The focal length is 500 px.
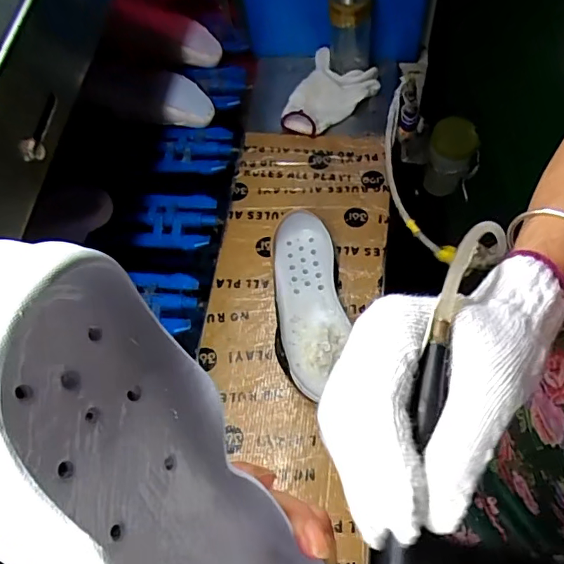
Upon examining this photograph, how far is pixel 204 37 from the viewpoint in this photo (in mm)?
847

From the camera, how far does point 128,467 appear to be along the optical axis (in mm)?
165

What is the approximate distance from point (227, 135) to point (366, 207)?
0.872 feet

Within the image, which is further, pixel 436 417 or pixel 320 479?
pixel 320 479

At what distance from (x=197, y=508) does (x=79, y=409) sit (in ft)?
0.196

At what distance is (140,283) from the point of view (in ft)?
2.378

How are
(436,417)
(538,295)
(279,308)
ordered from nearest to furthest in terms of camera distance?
(436,417) < (538,295) < (279,308)

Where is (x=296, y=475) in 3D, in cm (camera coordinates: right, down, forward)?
(1.6, 22.1, 56.7)

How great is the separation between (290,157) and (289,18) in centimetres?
28.1

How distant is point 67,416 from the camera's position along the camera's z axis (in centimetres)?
15.2

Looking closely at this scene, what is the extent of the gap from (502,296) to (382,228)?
0.462m

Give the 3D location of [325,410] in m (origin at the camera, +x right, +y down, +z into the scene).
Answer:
(0.020, 0.058, 0.226)

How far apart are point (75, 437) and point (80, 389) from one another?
0.048ft

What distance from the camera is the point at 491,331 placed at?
0.716 ft

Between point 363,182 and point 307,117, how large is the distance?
0.420 feet

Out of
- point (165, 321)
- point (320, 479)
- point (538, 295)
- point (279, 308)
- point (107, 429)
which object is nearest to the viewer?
point (107, 429)

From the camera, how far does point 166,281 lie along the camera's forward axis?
724 millimetres

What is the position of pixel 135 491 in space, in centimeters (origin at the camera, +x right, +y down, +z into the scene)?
(-4.8, 6.8, 16.4)

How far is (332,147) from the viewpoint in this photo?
0.751 m

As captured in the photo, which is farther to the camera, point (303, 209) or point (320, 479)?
point (303, 209)

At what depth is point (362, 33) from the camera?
0.718 meters

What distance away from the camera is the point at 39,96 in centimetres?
75.3

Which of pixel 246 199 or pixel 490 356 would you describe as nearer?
pixel 490 356
